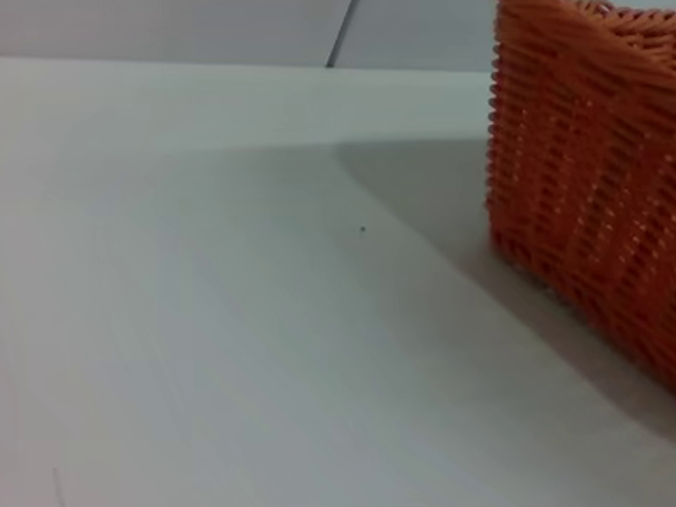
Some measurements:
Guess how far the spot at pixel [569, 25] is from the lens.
approximately 35.7 centimeters
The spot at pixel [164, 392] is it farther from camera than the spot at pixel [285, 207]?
no
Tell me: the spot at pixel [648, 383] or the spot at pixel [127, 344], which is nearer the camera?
the spot at pixel [127, 344]
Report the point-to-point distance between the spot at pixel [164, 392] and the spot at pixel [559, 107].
approximately 17.4 centimeters
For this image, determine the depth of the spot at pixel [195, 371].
approximately 30.4 centimeters
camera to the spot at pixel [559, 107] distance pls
approximately 37.5 centimeters
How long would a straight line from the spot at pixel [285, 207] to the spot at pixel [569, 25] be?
approximately 12.7 centimeters
